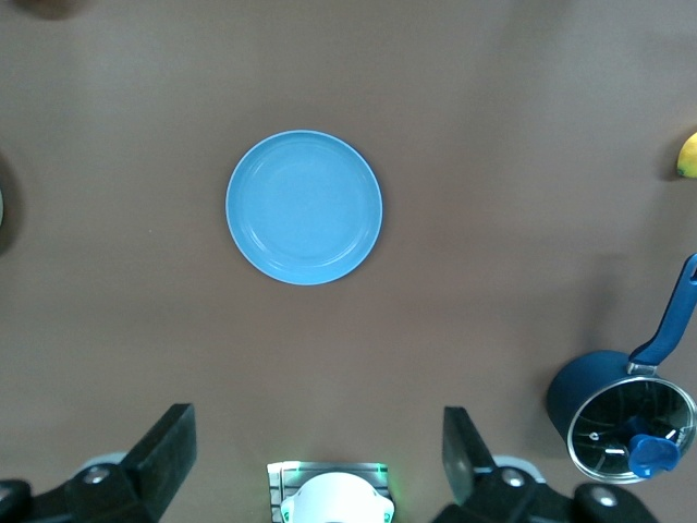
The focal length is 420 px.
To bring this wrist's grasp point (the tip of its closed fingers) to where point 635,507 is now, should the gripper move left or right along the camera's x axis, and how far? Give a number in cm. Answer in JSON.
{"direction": "right", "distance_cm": 7.4}

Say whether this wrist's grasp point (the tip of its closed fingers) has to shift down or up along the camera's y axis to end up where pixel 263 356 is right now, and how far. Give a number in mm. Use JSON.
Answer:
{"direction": "down", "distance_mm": 79}

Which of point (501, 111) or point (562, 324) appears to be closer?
point (501, 111)

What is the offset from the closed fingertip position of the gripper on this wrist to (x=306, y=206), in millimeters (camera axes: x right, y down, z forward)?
(-48, -135, 394)

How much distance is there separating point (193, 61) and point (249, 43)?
73mm

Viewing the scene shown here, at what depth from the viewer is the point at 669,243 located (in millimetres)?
579

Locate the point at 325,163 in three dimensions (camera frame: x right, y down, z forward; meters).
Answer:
(-0.034, -0.127, 0.541)

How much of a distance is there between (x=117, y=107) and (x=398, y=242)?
39.9 centimetres

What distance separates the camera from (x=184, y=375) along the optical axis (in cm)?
63.4

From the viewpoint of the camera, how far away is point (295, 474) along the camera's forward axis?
688 millimetres

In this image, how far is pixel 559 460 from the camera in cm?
68.5

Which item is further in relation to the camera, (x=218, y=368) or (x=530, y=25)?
(x=218, y=368)

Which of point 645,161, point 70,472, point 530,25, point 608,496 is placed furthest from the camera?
point 70,472

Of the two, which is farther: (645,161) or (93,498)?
(645,161)

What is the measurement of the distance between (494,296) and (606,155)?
23.4 centimetres

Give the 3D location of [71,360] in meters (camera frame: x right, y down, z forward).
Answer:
(-0.419, 0.145, 0.625)

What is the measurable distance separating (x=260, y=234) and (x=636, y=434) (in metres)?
0.585

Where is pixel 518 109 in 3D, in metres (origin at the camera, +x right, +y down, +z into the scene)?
(0.211, -0.194, 0.528)

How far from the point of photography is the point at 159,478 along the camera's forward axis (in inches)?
4.75

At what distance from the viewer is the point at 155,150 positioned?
0.540 m

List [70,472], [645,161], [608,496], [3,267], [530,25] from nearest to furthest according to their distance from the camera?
[608,496]
[530,25]
[645,161]
[3,267]
[70,472]

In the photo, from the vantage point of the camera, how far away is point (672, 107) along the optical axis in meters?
0.528

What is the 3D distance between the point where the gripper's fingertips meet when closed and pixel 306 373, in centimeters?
48.5

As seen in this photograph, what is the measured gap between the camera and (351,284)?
595 millimetres

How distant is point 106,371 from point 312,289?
34.1 cm

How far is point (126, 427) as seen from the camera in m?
0.661

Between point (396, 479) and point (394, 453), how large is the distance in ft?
0.175
